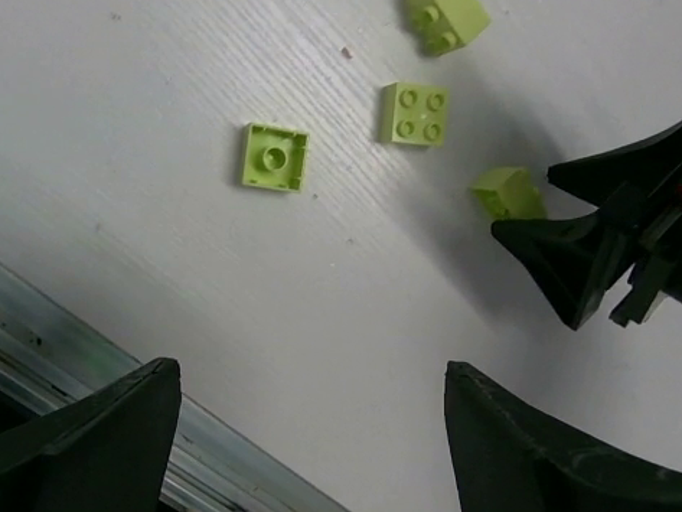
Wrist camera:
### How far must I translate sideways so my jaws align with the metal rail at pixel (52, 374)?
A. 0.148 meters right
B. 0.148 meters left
B

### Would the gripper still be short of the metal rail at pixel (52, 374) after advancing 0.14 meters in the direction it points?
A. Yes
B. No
B

